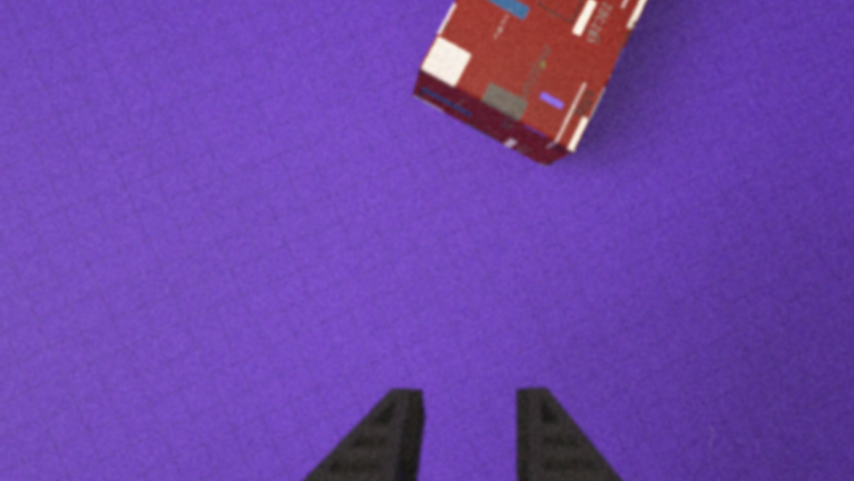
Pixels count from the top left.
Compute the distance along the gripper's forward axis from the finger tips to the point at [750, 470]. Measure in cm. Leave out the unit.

8.5

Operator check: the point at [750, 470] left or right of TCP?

right

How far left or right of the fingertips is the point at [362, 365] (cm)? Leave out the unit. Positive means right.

-4.7

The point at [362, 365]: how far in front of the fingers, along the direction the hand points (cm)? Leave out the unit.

8.9

